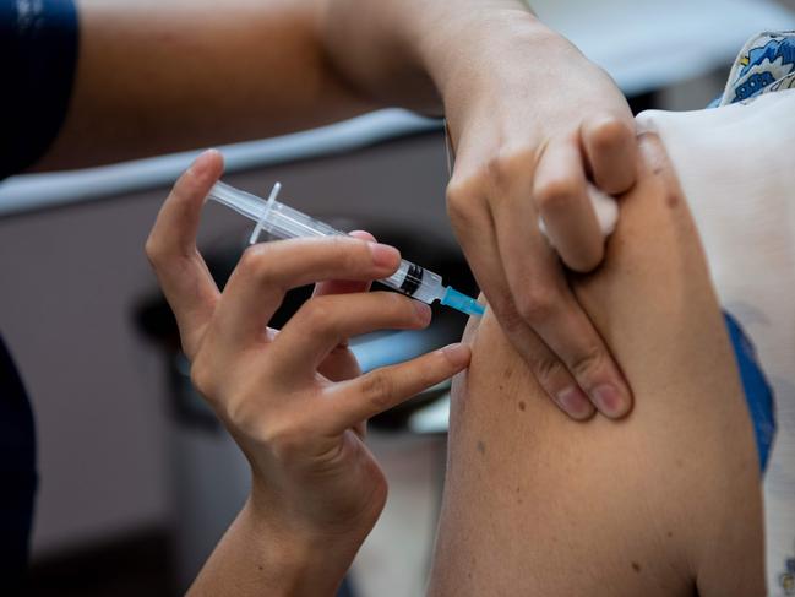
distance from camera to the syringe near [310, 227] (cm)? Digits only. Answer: 54.0
